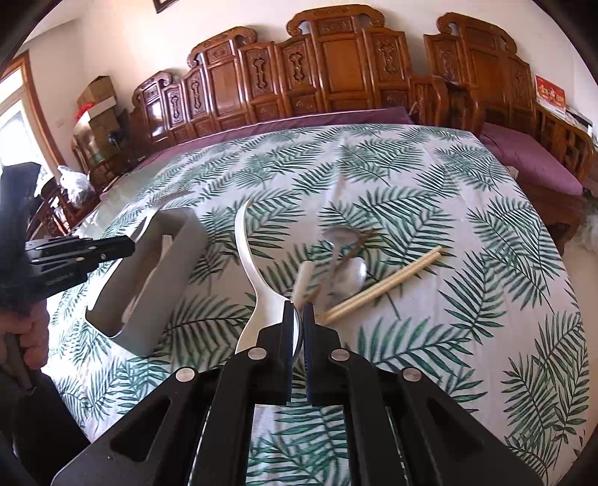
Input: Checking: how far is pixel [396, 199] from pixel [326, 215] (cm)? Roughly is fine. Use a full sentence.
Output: The distance of pixel [396, 199] from pixel [326, 215] is about 10cm.
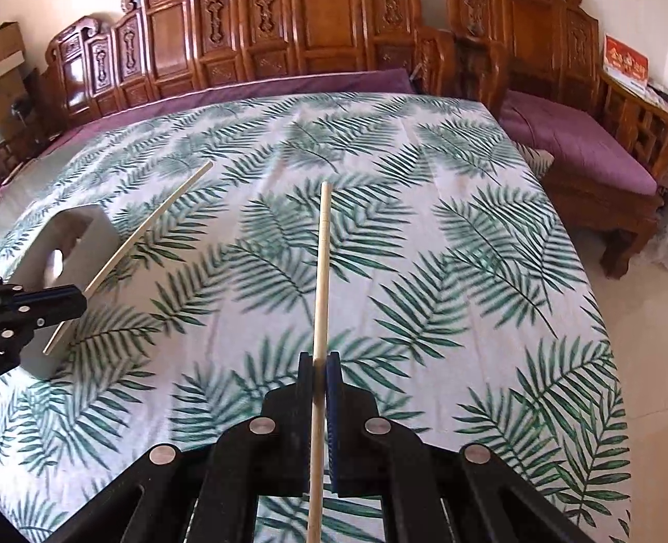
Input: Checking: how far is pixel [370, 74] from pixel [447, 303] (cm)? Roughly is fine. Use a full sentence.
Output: The distance of pixel [370, 74] from pixel [447, 303] is about 106cm.
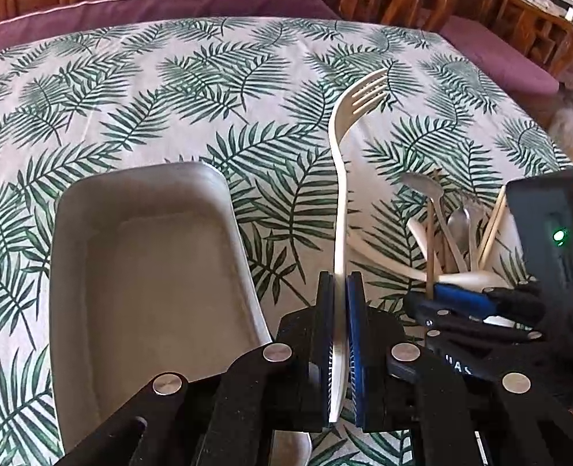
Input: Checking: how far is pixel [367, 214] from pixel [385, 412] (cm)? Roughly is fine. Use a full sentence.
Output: The distance of pixel [367, 214] from pixel [385, 412] is about 25cm.
